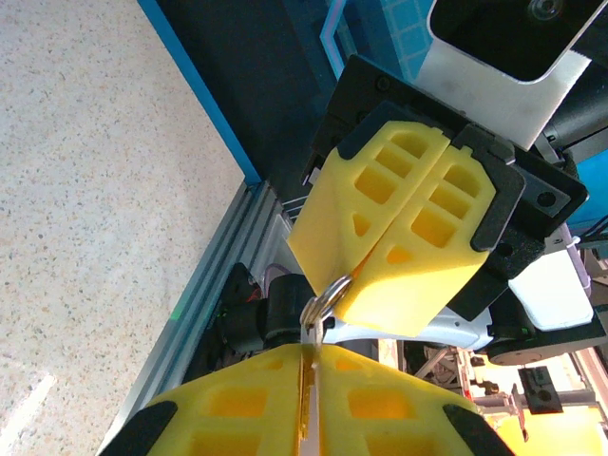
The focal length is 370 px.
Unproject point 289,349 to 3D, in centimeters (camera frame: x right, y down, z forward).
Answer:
(-0.3, 2.8, 8.5)

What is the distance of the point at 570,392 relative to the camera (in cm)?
284.8

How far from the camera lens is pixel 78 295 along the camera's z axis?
0.32 m

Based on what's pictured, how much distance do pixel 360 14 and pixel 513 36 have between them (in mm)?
470

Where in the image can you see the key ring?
(328,290)

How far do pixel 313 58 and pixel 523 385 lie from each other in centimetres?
342.7

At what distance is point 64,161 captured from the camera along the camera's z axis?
343mm

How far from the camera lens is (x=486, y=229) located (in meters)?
0.10

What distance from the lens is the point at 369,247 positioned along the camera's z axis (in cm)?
8.6

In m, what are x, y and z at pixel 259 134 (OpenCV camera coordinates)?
(-0.078, -0.166, 0.658)

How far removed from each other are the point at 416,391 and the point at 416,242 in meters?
0.04

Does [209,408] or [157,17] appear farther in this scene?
[157,17]

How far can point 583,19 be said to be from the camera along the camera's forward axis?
105mm

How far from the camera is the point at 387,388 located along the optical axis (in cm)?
6.9

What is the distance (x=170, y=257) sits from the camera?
0.44 meters

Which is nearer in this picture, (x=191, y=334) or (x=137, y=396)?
(x=137, y=396)

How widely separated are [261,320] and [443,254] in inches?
15.14
